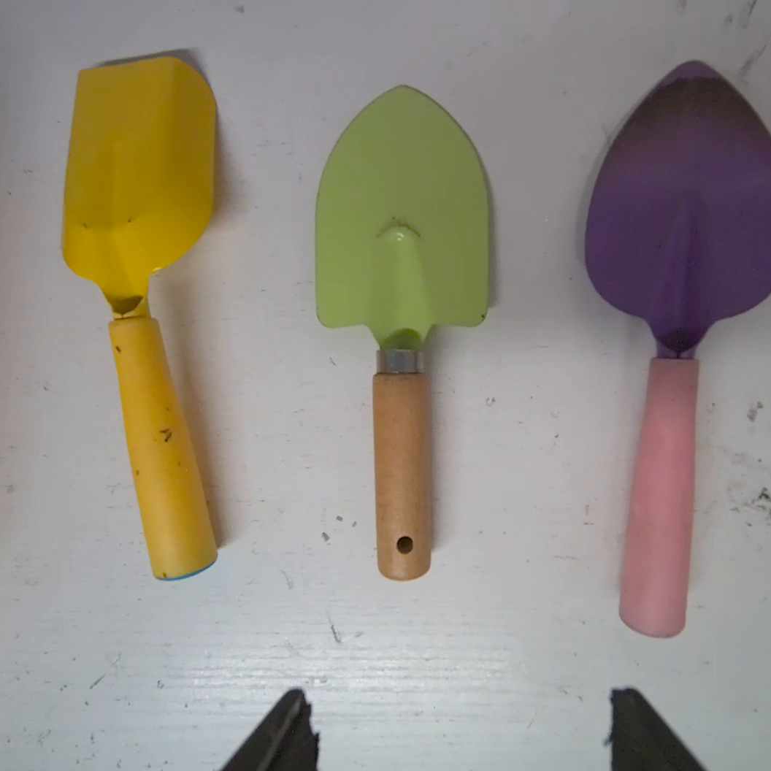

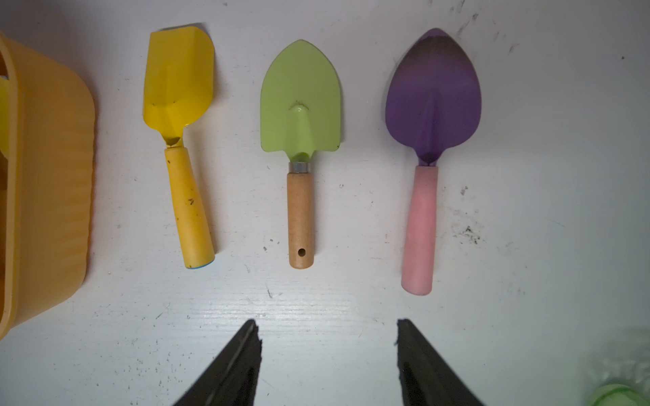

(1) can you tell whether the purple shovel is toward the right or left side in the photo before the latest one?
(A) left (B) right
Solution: (B) right
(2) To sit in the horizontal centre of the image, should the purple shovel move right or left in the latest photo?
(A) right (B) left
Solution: (B) left
